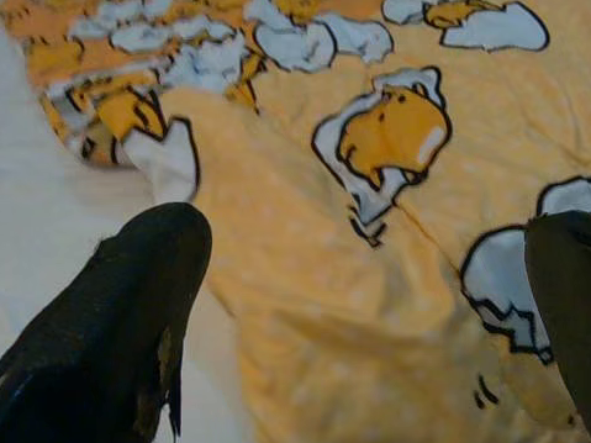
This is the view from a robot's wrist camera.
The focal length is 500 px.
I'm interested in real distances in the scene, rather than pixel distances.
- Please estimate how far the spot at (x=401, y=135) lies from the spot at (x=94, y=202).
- about 30.9 centimetres
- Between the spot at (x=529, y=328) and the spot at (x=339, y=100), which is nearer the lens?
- the spot at (x=529, y=328)
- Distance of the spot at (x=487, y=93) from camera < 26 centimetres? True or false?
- false
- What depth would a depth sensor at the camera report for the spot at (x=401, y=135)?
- about 46.1 centimetres
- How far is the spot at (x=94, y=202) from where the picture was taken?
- about 51.1 centimetres
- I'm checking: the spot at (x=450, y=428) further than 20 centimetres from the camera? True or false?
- true
